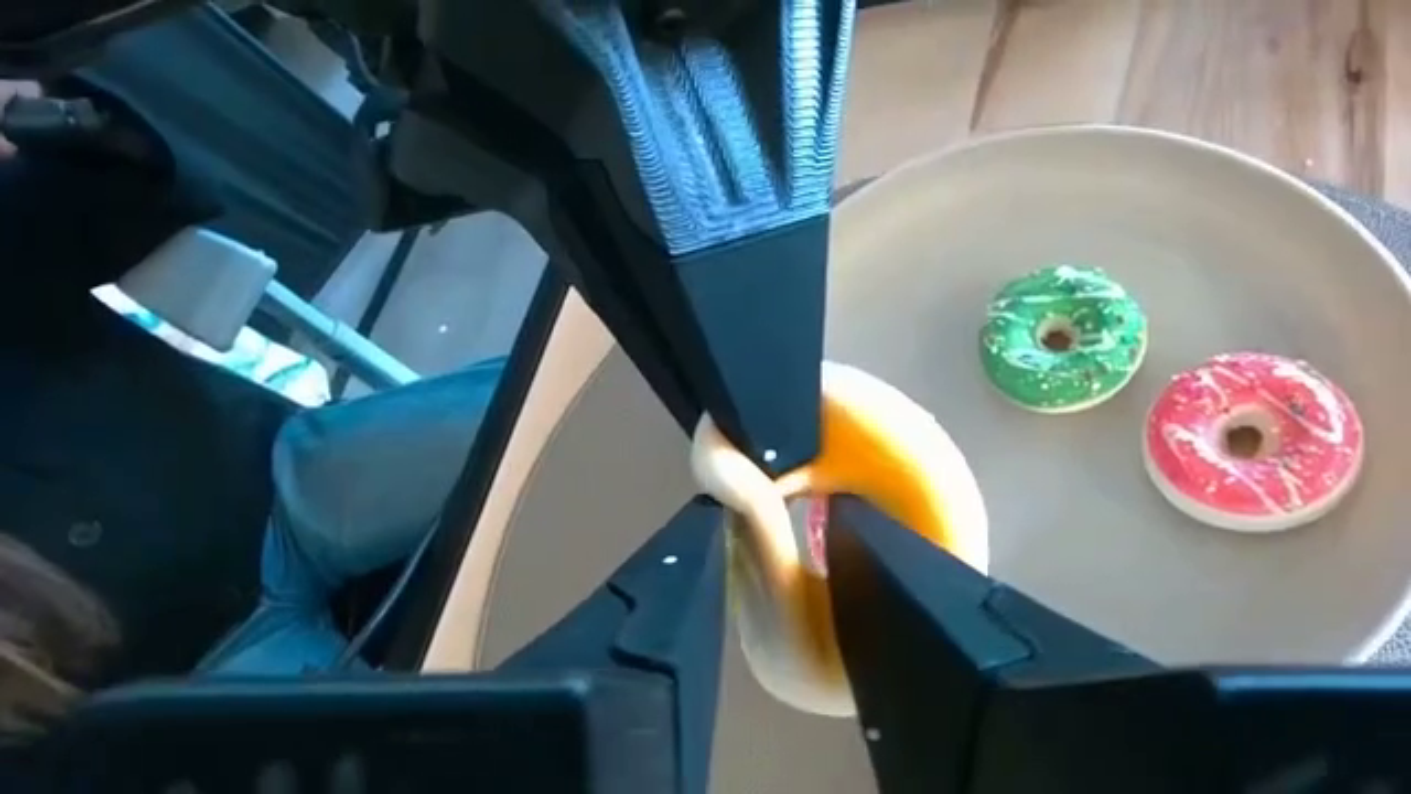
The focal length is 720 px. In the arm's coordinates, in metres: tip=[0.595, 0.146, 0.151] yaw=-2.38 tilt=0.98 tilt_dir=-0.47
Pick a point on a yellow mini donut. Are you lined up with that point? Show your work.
Yellow mini donut: at (909, 468)
Going straight down, the gripper lands at: (783, 523)
Error right in the picture ≈ 0.020 m
Error up in the picture ≈ 0.006 m
Picture right, in the arm's axes = (cos(yaw), sin(yaw)) = (cos(-2.38), sin(-2.38)) = (-0.724, -0.690)
Picture up, in the arm's axes = (-sin(yaw), cos(yaw)) = (0.690, -0.724)
Move = error right * picture right + error up * picture up = 0.020 * (-0.724, -0.690) + 0.006 * (0.690, -0.724) = (-0.010, -0.018) m
Target = tip + move = (0.595, 0.146) + (-0.010, -0.018) = (0.585, 0.128) m
Length of the move = sqrt((-0.010)^2 + (-0.018)^2) = 0.021 m
Lined up (within 0.02 m)? 0.021 >= 0.02, so no
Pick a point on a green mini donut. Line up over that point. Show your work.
Green mini donut: at (1063, 336)
Going straight down, the gripper lands at: (783, 523)
Error right in the picture ≈ 0.054 m
Error up in the picture ≈ 0.097 m
Picture right, in the arm's axes = (cos(yaw), sin(yaw)) = (cos(-2.38), sin(-2.38)) = (-0.724, -0.690)
Picture up, in the arm's axes = (-sin(yaw), cos(yaw)) = (0.690, -0.724)
Move = error right * picture right + error up * picture up = 0.054 * (-0.724, -0.690) + 0.097 * (0.690, -0.724) = (0.028, -0.107) m
Target = tip + move = (0.595, 0.146) + (0.028, -0.107) = (0.623, 0.039) m
Length of the move = sqrt(0.028^2 + (-0.107)^2) = 0.111 m
Lined up to begin with (within 0.02 m)? 0.111 >= 0.02, so no
